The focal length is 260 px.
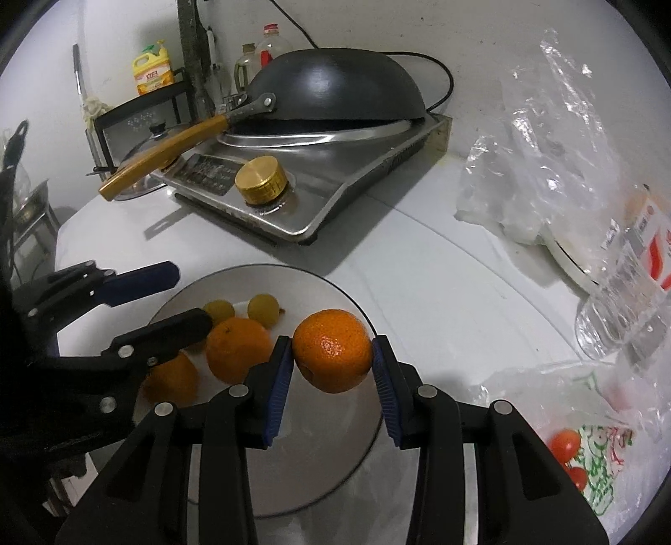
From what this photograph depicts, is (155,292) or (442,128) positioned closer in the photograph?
(155,292)

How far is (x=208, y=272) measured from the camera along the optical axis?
240mm

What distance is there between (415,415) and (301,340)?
0.06m

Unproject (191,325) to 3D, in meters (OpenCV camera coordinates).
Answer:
(-0.068, 0.025, 0.111)

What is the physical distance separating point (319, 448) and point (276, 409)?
0.244 ft

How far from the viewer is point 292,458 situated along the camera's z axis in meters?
0.12

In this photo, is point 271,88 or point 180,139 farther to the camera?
point 271,88

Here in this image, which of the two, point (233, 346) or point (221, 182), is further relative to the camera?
point (221, 182)

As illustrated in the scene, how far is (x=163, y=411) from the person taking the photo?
6.1 centimetres

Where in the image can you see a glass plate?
(336, 461)

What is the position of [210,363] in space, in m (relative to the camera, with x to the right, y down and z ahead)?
(-0.073, 0.053, 0.136)

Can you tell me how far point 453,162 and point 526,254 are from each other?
9.89 inches

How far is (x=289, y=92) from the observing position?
0.856ft

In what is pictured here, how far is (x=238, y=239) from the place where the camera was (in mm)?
273

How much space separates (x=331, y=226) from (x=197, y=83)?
878mm

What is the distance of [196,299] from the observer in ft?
0.61

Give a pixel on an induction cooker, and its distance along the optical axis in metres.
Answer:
(294, 210), 0.186 metres

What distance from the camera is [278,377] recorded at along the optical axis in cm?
8.9

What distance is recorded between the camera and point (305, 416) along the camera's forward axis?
0.14 meters
